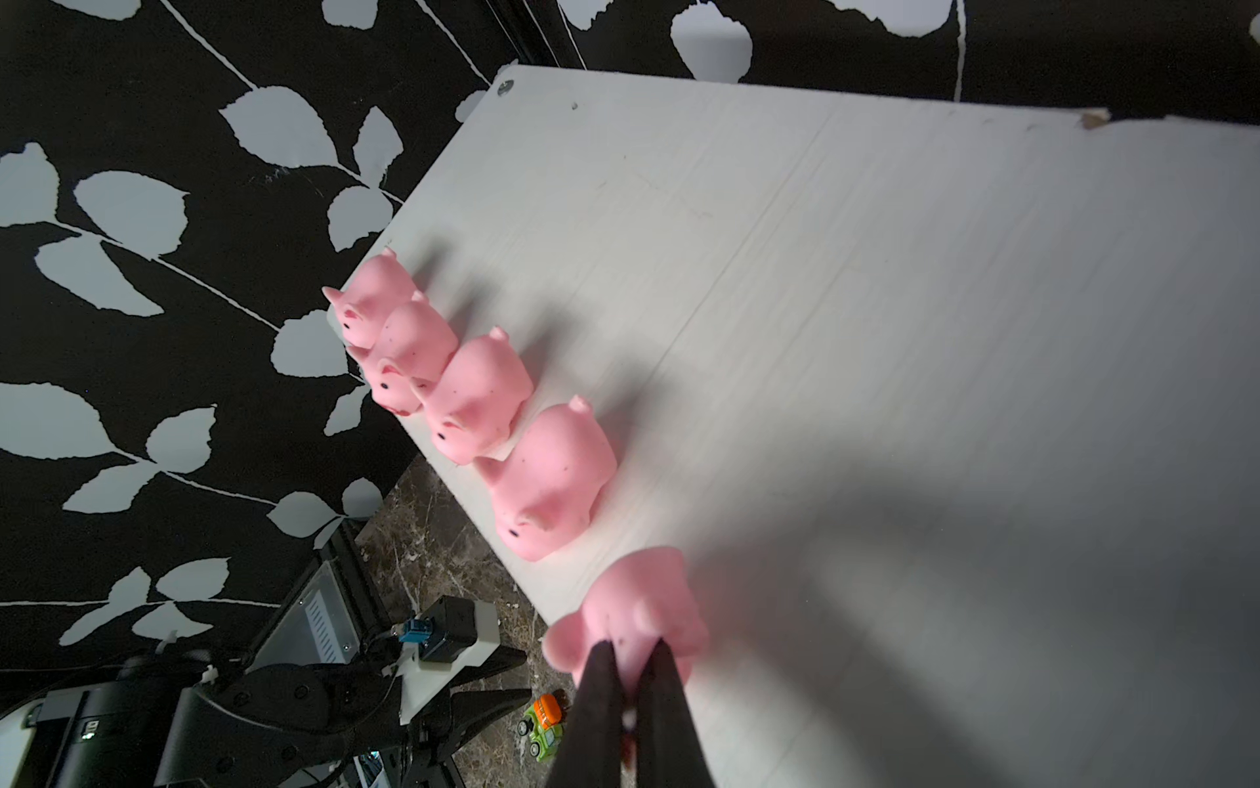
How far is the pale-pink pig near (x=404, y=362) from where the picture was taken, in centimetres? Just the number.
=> 18.6
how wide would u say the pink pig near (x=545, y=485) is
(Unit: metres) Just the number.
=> 0.038
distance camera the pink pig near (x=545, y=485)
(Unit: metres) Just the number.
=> 0.127
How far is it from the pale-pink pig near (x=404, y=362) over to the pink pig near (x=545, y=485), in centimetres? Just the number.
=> 9.9
